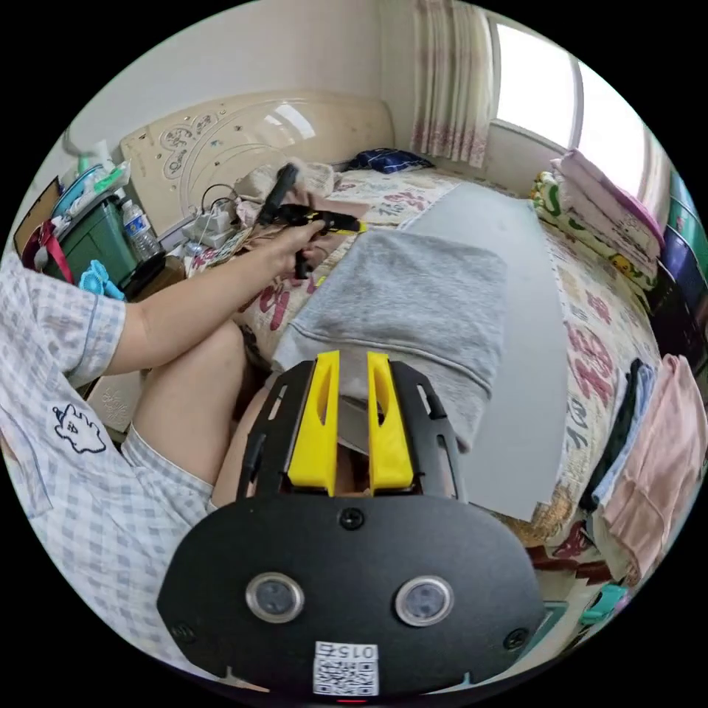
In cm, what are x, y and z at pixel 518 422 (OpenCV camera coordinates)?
(24.3, 8.9, 23.8)

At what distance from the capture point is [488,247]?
1.560 ft

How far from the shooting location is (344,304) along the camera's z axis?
1.109 feet

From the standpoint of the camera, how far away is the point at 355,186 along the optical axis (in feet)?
2.66

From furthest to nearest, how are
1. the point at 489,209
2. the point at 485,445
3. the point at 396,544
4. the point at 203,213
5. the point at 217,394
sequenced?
the point at 489,209 > the point at 203,213 > the point at 217,394 > the point at 485,445 > the point at 396,544

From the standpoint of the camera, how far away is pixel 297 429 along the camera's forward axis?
0.247ft

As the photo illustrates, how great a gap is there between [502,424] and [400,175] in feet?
4.67

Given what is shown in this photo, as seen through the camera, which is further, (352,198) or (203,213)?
(352,198)

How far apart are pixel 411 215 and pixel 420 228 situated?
0.16 m

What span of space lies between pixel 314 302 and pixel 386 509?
346 mm

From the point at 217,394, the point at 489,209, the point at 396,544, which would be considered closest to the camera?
the point at 396,544

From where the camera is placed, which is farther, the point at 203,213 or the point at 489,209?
the point at 489,209

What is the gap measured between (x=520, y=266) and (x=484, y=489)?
1.837ft

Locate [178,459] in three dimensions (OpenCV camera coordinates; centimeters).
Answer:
(-25.3, 14.3, 22.3)

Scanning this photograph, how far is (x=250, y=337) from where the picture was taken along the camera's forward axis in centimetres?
41.4

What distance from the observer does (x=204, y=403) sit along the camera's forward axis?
0.28 m

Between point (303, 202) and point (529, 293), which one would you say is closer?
point (529, 293)

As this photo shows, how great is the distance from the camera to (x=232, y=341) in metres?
0.34

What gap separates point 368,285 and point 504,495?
39.5 centimetres

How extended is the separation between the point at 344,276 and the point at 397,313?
0.14 m

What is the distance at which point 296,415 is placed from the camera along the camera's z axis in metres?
0.08

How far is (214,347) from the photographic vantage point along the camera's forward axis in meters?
0.30

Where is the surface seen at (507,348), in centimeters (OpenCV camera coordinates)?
(26.4, -2.2, 29.5)
